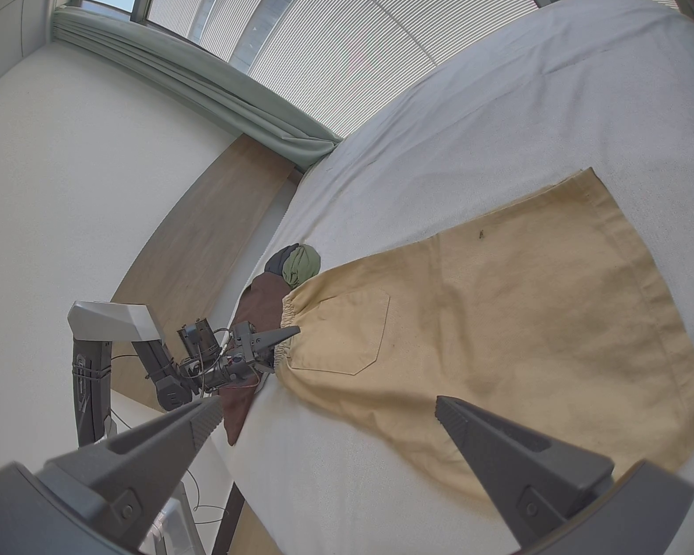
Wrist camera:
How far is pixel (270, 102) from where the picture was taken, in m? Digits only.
0.999
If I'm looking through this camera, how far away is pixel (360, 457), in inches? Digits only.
7.9
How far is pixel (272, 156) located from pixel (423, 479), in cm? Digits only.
155.3
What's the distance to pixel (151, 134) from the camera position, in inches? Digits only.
33.5
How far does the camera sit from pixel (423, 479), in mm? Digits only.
148
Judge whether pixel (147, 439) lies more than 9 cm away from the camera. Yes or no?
No.
